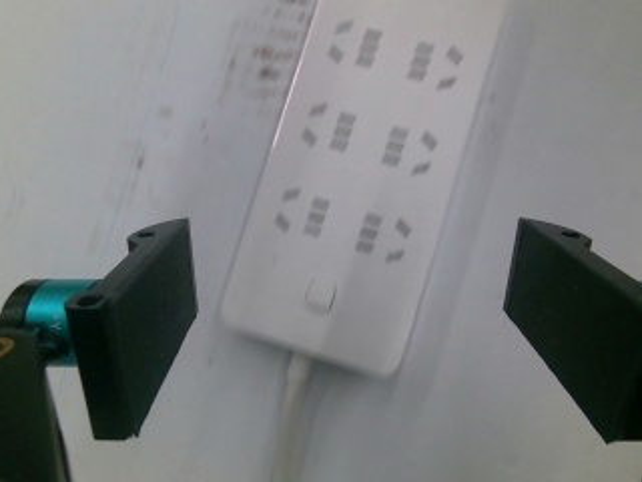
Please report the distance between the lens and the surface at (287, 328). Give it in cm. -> The depth of the surface at (287, 328) is 20 centimeters.
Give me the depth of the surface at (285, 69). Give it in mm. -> Along the camera's viewing axis, the surface at (285, 69) is 237 millimeters out.
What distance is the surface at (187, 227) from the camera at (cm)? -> The range from the camera to the surface at (187, 227) is 11 centimeters.
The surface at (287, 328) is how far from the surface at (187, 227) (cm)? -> The actual distance between the surface at (187, 227) and the surface at (287, 328) is close to 10 centimeters.
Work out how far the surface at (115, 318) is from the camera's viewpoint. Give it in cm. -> The camera is separated from the surface at (115, 318) by 7 centimeters.
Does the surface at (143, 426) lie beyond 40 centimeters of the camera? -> No.
